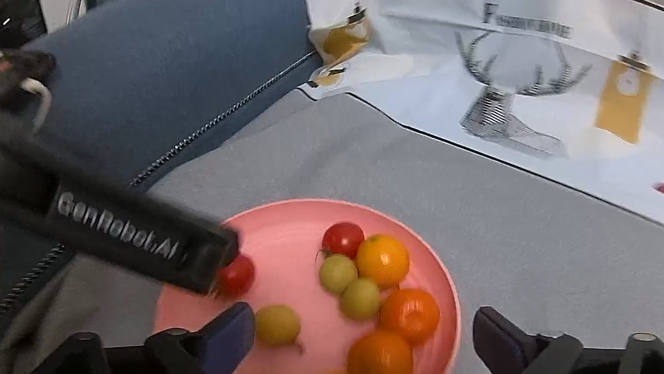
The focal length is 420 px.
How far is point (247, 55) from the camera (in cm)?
42.9
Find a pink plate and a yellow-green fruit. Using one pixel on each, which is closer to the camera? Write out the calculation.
Pink plate: pixel (283, 232), depth ≈ 32.8 cm
Yellow-green fruit: pixel (276, 321), depth ≈ 25.3 cm
Comparison: 25.3 < 32.8
Closer to the camera: yellow-green fruit
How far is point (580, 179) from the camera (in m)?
0.40
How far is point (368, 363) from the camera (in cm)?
22.9
